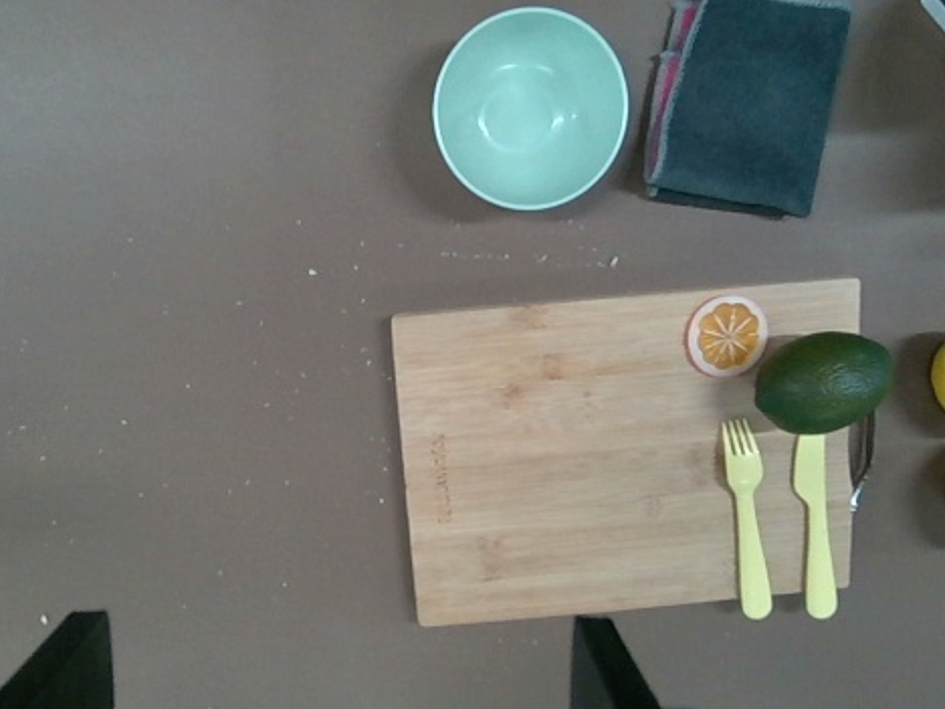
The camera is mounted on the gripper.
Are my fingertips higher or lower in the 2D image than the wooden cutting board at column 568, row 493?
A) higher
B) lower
B
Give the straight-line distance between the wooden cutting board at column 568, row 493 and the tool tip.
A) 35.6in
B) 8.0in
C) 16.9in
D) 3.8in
C
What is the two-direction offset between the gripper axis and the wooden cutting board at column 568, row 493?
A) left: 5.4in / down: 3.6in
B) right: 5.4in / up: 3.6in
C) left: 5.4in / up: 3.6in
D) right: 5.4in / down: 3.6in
D
